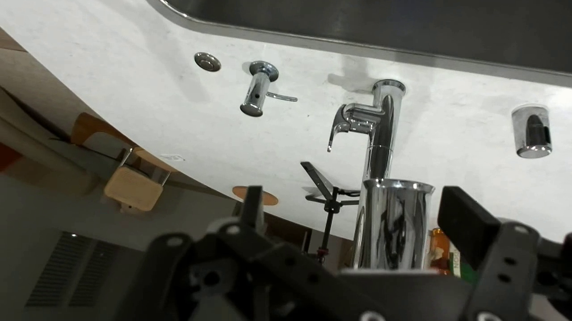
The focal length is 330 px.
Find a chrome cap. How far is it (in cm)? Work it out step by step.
Pixel: (532, 132)
Edges: (529, 105), (534, 158)
Apparent size = √((534 - 529)² + (158 - 105)²) = 53 px
Real size ≈ 7.8 cm
Depth = focal length × real size / apparent size = 330 × 7.8 / 53 = 48.6 cm
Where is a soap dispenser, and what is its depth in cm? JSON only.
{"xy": [258, 91], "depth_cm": 51.5}
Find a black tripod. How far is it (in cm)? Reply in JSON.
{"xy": [331, 205], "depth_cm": 101.7}
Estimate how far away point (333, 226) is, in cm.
149.7
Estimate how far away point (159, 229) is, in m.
5.031
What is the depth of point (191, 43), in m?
0.530
